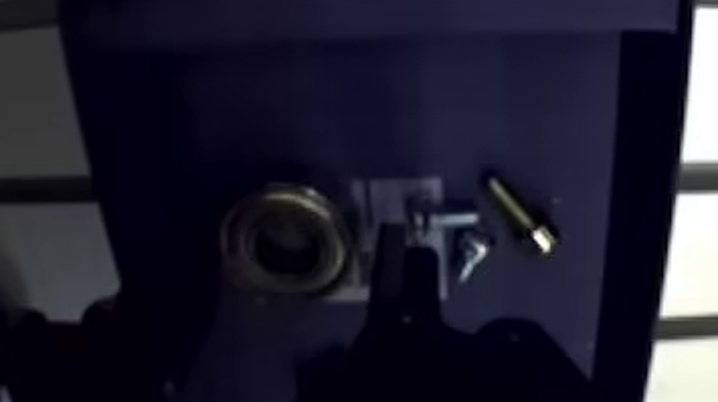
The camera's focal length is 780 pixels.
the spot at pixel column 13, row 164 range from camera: 19.9 cm
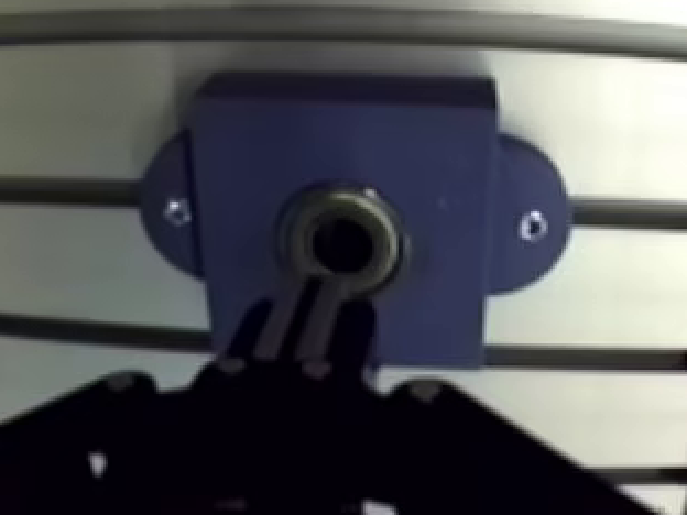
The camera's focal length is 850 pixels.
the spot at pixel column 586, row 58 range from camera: 20.7 cm
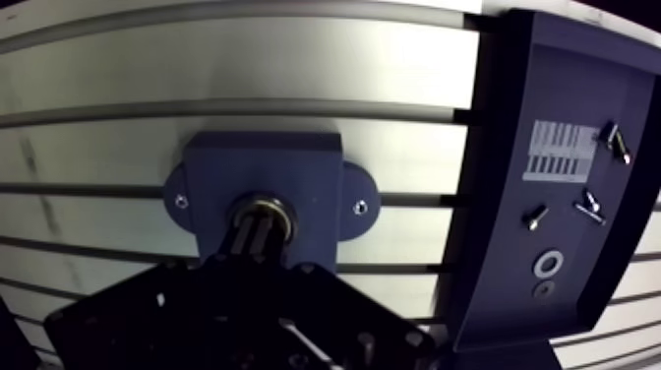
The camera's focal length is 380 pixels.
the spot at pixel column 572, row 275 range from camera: 23.0 cm
